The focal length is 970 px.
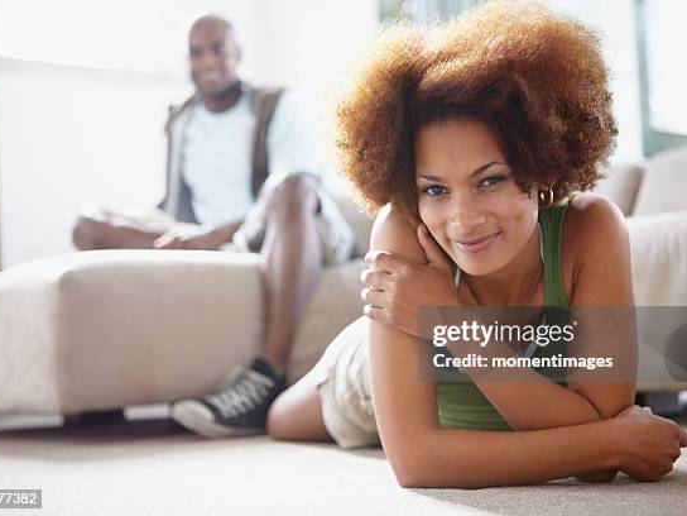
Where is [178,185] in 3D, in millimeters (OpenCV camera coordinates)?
(-501, -221, 2950)

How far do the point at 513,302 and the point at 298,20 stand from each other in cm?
347

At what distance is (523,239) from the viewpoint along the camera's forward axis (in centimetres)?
124

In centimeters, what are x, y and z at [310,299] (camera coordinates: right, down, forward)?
(-8, 10, 244)

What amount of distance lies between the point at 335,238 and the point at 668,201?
0.94 m

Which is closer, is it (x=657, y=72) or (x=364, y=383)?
(x=364, y=383)

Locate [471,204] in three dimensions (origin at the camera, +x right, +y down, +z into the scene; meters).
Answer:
(0.16, -0.07, 1.19)

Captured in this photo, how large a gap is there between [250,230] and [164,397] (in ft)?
1.73

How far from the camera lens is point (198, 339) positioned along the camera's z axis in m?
2.29

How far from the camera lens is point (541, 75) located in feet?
3.86

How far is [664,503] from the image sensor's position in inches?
41.7

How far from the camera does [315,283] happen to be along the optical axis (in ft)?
8.05

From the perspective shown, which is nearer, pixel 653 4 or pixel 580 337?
pixel 580 337

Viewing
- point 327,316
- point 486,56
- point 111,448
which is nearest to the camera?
point 486,56

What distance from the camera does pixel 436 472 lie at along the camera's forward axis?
1230mm

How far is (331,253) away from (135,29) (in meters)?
2.06

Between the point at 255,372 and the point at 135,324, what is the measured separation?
30cm

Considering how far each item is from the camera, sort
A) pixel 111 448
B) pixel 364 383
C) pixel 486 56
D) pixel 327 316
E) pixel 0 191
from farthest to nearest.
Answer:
1. pixel 0 191
2. pixel 327 316
3. pixel 111 448
4. pixel 364 383
5. pixel 486 56

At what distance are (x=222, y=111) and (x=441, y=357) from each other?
1.82 m

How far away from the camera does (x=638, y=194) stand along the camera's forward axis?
2.88 metres

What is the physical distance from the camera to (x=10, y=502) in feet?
4.50

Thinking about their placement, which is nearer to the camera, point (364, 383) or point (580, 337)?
point (580, 337)

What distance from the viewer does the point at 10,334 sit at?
226 cm
